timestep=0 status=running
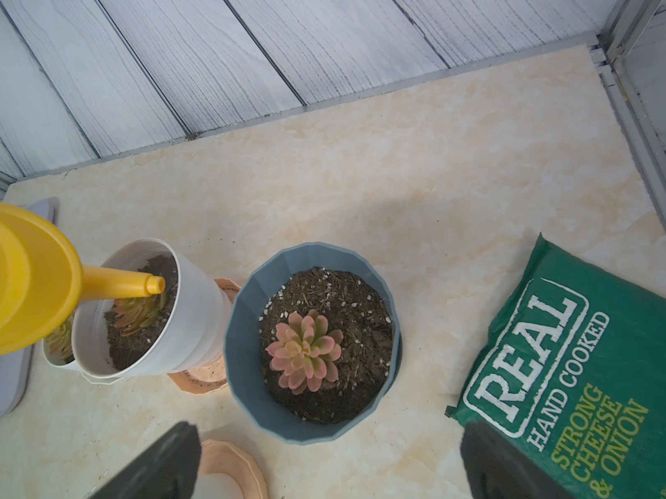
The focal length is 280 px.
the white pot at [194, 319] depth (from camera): 26.1 centimetres
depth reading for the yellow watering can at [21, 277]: 16.3 centimetres
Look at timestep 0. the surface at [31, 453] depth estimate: 36.4 centimetres
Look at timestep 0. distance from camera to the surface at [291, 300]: 25.2 centimetres
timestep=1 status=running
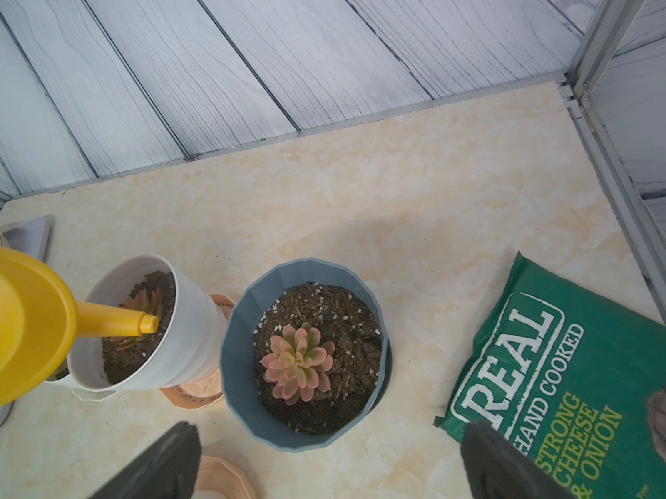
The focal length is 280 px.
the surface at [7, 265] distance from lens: 16.6 centimetres
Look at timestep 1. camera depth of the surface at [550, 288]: 27.8 centimetres
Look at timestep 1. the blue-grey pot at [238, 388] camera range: 22.3 centimetres
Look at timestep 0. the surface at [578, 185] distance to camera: 31.1 centimetres
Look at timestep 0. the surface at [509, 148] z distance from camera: 34.9 centimetres
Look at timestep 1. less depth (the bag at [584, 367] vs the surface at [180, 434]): the surface at [180, 434]
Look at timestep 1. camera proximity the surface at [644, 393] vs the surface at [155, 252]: the surface at [644, 393]
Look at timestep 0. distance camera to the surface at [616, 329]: 23.4 centimetres
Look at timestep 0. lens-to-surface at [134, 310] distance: 26.7 centimetres
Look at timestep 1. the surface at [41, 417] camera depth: 37.7 centimetres
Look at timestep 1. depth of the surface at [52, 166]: 61.2 centimetres
